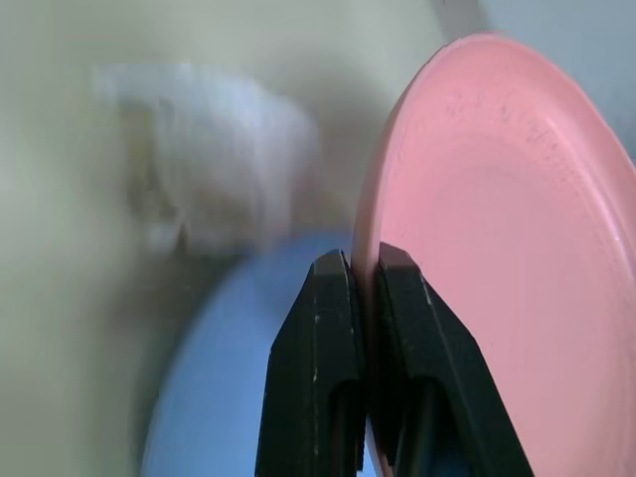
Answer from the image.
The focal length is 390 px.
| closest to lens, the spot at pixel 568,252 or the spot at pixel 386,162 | the spot at pixel 386,162 |
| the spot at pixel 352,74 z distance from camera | 295 millimetres |
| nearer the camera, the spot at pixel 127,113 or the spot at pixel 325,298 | the spot at pixel 325,298 |
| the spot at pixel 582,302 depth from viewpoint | 188 millimetres |
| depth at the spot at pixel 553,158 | 192 millimetres |
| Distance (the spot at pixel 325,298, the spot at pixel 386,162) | 35 millimetres |
